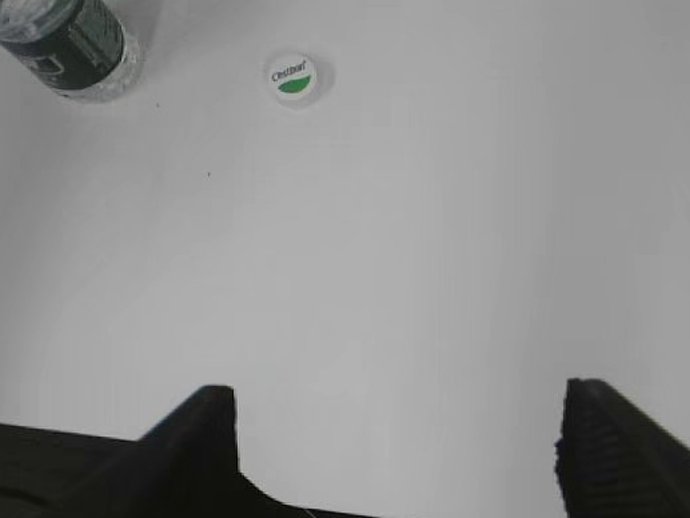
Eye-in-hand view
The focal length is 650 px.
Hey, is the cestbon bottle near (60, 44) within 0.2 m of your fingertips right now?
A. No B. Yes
A. No
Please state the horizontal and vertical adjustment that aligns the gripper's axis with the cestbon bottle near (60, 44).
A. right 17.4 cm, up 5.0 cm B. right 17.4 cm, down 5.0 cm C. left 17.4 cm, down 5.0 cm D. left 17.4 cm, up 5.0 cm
D. left 17.4 cm, up 5.0 cm
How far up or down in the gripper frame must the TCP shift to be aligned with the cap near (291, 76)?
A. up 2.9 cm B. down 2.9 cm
A. up 2.9 cm
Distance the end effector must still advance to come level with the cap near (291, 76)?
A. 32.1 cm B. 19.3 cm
A. 32.1 cm
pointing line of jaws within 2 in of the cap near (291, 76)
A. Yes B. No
B. No
